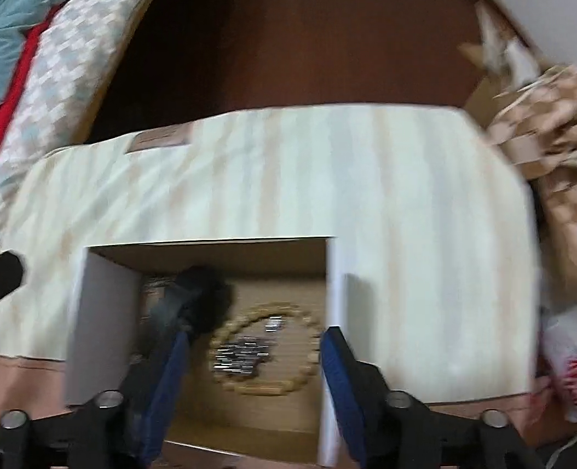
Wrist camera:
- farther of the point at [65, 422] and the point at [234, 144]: the point at [234, 144]
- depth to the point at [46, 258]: 0.301 m
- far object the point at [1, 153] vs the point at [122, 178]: the point at [1, 153]
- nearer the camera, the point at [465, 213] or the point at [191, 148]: the point at [465, 213]
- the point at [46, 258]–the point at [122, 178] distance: 0.129 m
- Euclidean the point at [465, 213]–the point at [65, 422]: 0.259 m
